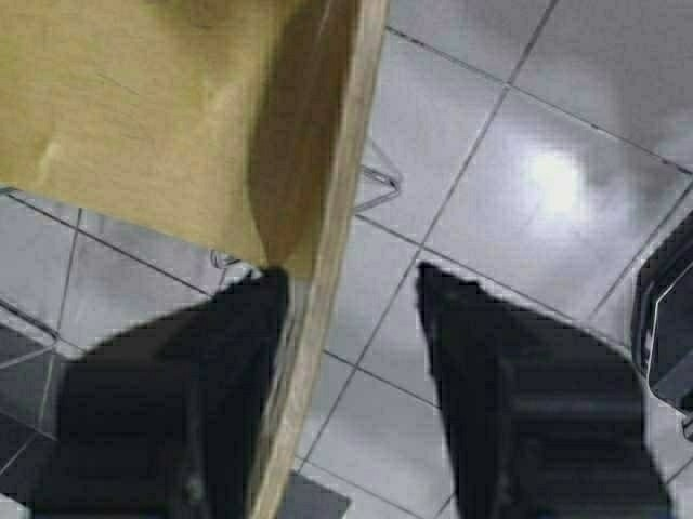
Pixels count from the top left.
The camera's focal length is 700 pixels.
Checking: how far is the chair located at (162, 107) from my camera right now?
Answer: From where the picture was taken, the chair located at (162, 107) is about 64.9 centimetres away.
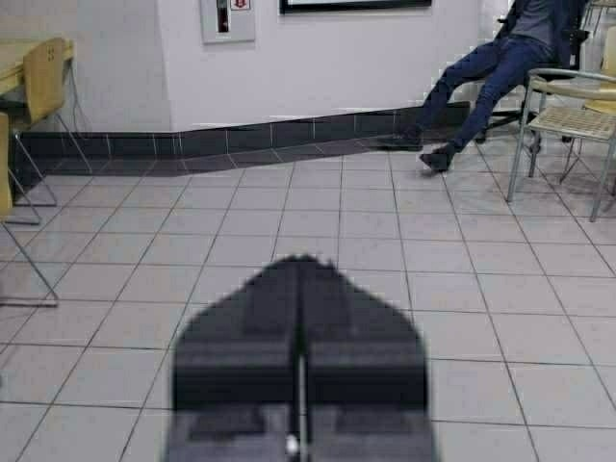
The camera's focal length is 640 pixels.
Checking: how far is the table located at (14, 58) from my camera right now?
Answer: From where the picture was taken, the table located at (14, 58) is about 285.3 centimetres away.
